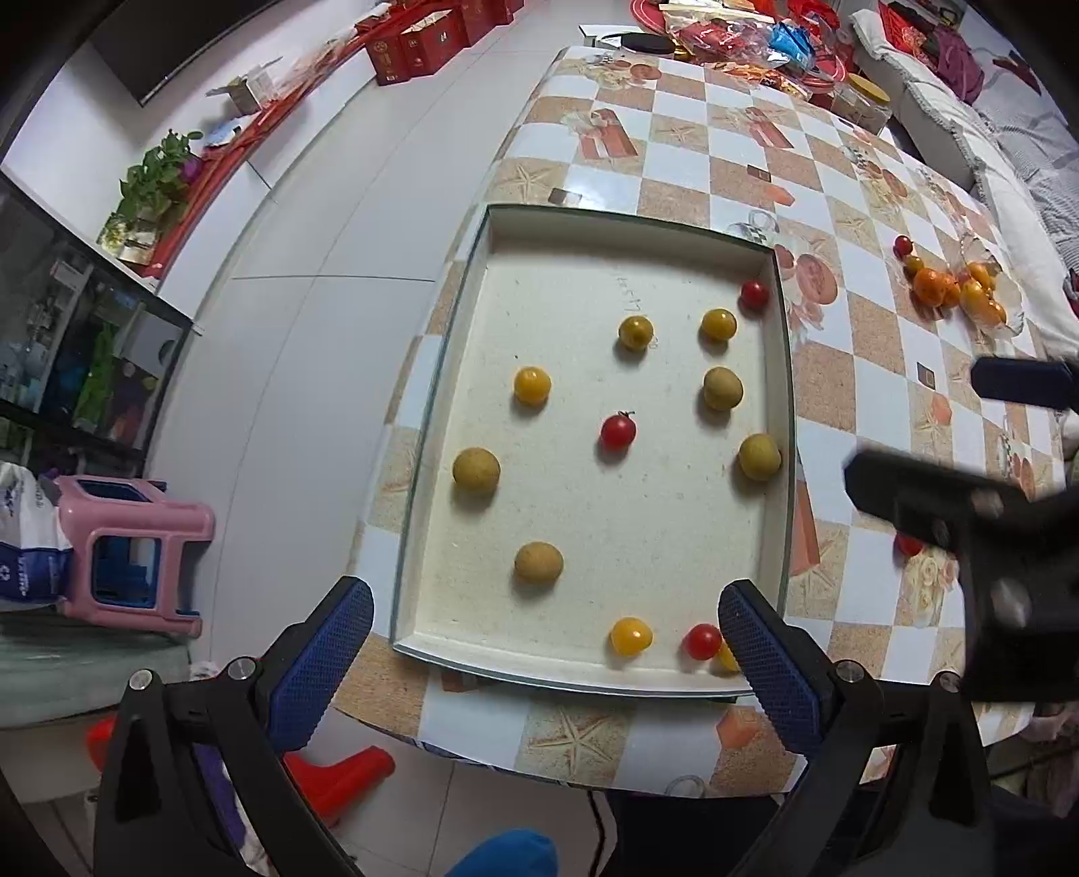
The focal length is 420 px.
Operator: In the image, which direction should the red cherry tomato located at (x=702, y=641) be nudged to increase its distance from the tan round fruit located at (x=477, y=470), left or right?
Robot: Right.
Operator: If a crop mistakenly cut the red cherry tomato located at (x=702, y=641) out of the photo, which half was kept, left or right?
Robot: Left.
